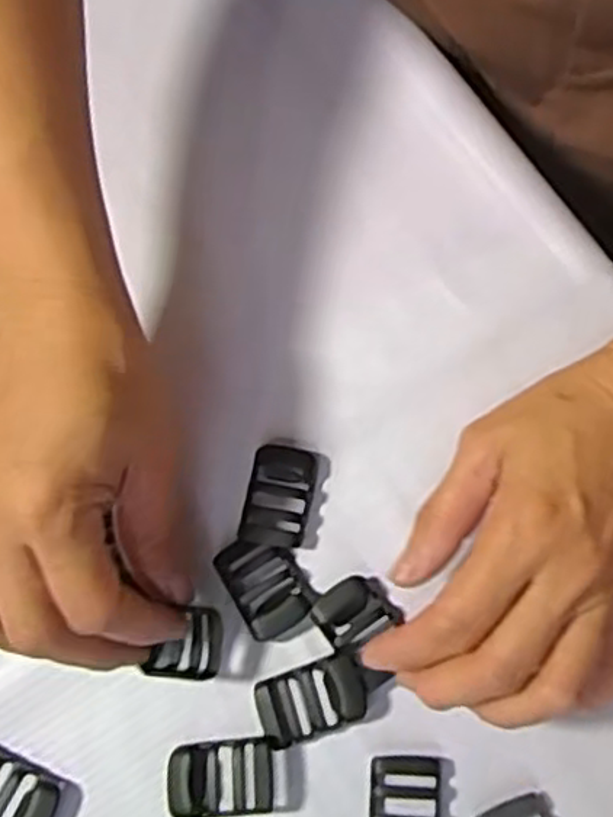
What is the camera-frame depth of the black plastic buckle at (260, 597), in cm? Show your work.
Edges: (236, 540), (291, 637)
Actual size parallel to the image plane ≈ 4.2 cm
Apparent size = √((291 − 236)² + (637 − 540)²) = 112 px
Focal length ≈ 890 px
Distance from the camera = focal length × actual size ÷ apparent size = 890 × 4.2 ÷ 112 = 33.4 cm
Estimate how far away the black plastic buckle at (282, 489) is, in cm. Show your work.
Edges: (292, 445), (268, 546)
Actual size parallel to the image plane ≈ 4.0 cm
Apparent size = √((292 − 268)² + (546 − 445)²) = 104 px
Distance from the camera = focal length × actual size ÷ apparent size = 890 × 4.0 ÷ 104 = 34.2 cm
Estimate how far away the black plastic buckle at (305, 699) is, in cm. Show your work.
Edges: (259, 721), (365, 681)
Actual size parallel to the image plane ≈ 4.1 cm
Apparent size = √((365 − 259)² + (721 − 681)²) = 113 px
Distance from the camera = focal length × actual size ÷ apparent size = 890 × 4.1 ÷ 113 = 32.3 cm
